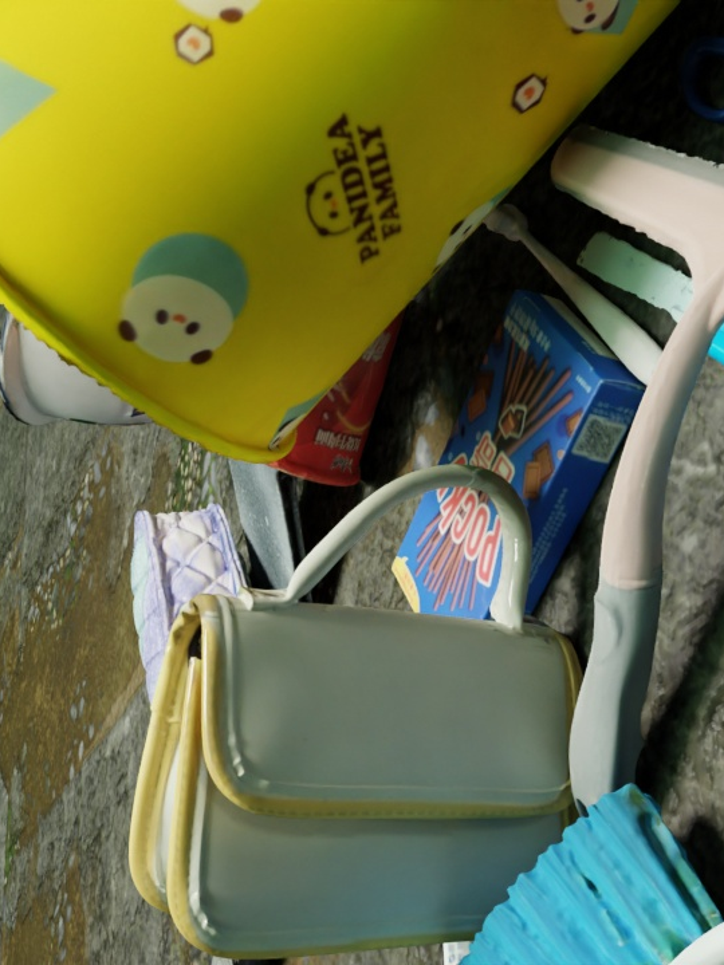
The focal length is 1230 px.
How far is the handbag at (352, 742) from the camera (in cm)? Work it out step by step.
Edges: (395, 478), (395, 948)
Actual size: about 17.3 cm
Size in pixels = 948 - 478 = 470 px
Distance from the camera = focal length * actual size / size in pixels = 1230 * 17.3 / 470 = 45.3 cm
